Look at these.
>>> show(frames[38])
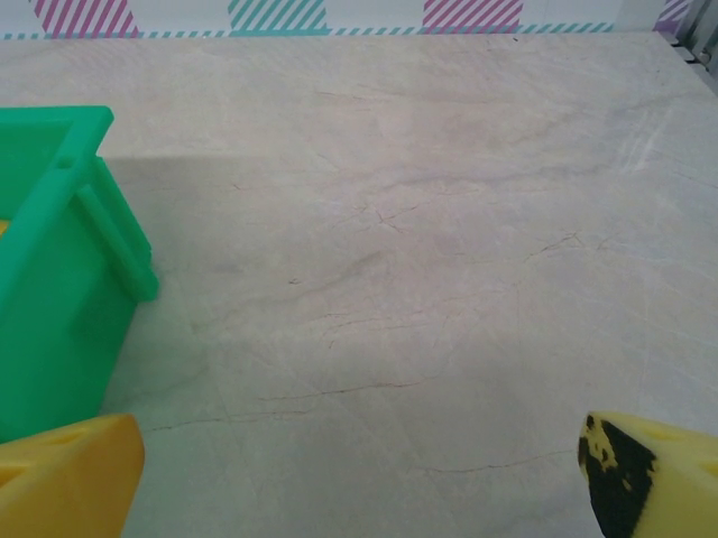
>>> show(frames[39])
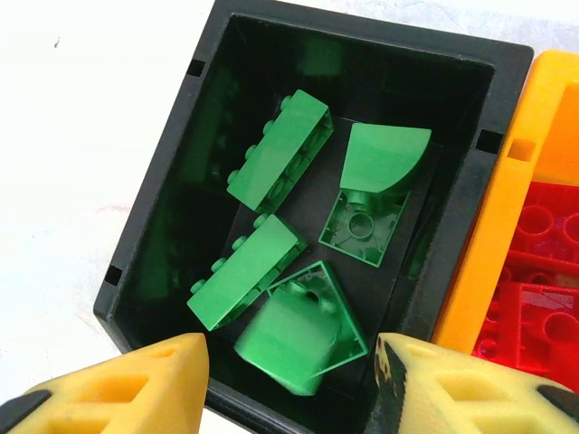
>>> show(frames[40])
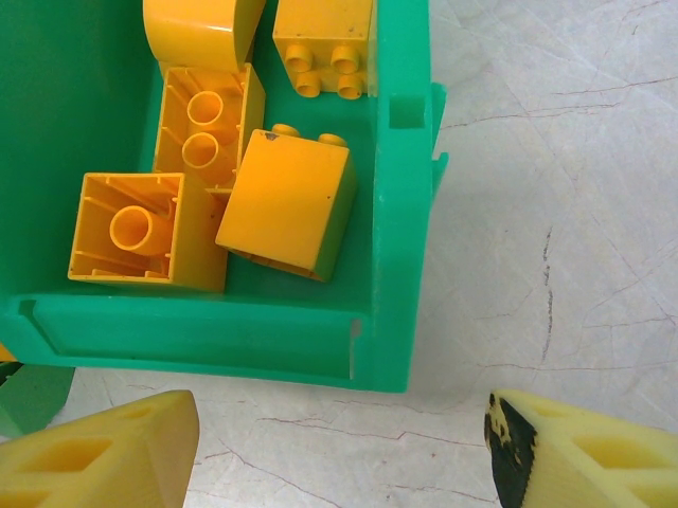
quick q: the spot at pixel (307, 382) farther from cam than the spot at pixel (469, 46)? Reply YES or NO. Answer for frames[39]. YES.
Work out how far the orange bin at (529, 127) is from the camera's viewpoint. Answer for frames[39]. About 4.3 in.
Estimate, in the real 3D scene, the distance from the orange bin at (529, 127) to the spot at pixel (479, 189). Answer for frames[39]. Best guess: 1.0 in.
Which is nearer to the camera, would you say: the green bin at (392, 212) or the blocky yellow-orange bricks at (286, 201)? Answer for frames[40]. the green bin
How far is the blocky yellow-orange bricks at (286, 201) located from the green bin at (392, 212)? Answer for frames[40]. Around 1.9 in.
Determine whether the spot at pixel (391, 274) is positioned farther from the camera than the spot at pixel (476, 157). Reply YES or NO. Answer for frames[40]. NO.
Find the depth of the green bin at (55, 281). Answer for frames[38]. It's about 5.4 in away.
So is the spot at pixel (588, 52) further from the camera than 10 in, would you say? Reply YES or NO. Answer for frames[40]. NO.
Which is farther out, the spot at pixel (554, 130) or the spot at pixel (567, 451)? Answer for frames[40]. The spot at pixel (554, 130) sits farther back.
